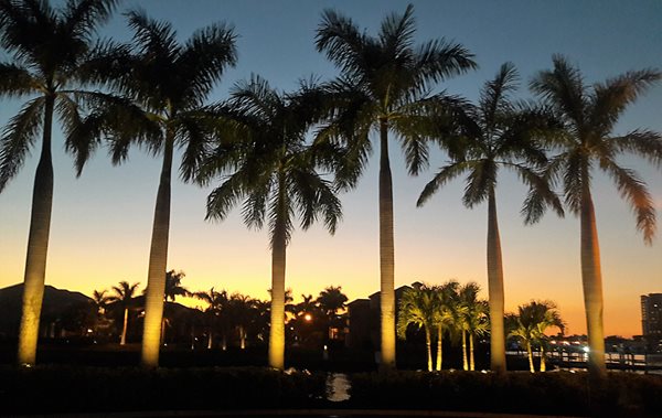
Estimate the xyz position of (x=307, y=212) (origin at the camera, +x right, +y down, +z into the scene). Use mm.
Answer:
(-759, 106, 21062)

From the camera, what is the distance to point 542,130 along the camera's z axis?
20953 mm

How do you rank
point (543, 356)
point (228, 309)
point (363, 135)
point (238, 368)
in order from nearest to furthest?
point (238, 368), point (363, 135), point (543, 356), point (228, 309)

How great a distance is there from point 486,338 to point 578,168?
1074 inches

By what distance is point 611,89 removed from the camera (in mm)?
20984

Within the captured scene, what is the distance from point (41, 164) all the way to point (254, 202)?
6.67 m

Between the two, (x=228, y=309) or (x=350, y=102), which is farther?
(x=228, y=309)

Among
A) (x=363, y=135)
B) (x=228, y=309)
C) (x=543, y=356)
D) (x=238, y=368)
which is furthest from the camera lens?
(x=228, y=309)

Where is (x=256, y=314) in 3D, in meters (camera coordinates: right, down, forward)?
(-7.33, 10.43, 64.81)

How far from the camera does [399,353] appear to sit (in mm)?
39969

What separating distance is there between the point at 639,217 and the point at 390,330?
9.11m

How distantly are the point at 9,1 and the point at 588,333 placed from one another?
741 inches

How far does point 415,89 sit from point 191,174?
23.1ft

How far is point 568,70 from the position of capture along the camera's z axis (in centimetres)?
2169

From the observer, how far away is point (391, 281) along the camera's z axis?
60.2 ft

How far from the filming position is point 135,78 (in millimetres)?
17844

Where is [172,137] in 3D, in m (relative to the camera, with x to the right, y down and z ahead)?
(-4.53, -2.05, 18.84)

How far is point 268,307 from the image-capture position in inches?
2621

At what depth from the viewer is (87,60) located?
58.9 ft

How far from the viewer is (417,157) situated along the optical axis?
2089 cm

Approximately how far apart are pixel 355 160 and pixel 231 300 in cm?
4624

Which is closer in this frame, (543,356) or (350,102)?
(350,102)

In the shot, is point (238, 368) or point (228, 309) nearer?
point (238, 368)
